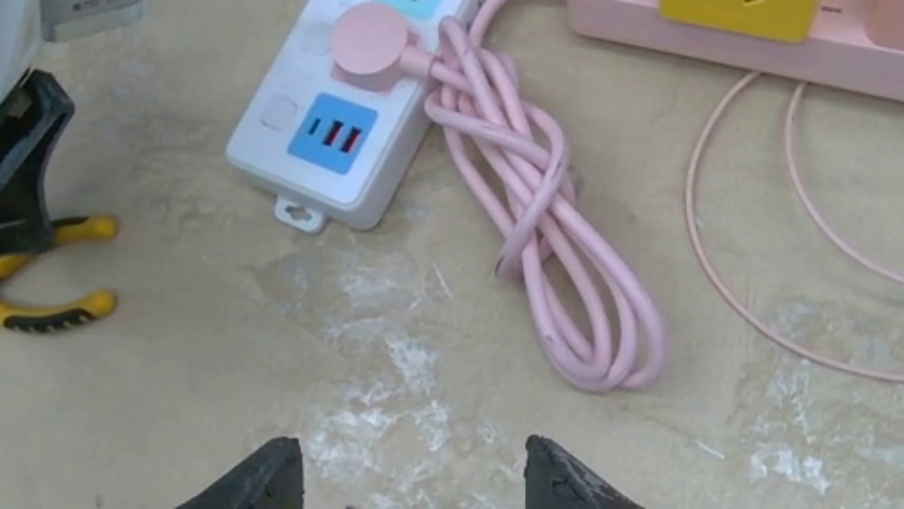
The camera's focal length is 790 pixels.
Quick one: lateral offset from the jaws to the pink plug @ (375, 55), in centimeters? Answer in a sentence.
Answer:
With respect to the gripper tips, the lateral displacement of the pink plug @ (375, 55) is 1.7 centimeters left.
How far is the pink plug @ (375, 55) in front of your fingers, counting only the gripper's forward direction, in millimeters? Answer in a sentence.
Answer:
The forward distance from the fingertips along the gripper's pointing direction to the pink plug @ (375, 55) is 242 millimeters.
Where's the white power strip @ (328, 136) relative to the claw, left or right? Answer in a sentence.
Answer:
To line up with the white power strip @ (328, 136), the gripper must shift left.
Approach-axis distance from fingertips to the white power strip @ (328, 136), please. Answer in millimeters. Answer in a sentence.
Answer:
For the fingertips to be even with the white power strip @ (328, 136), the arm must advance 229 millimeters.
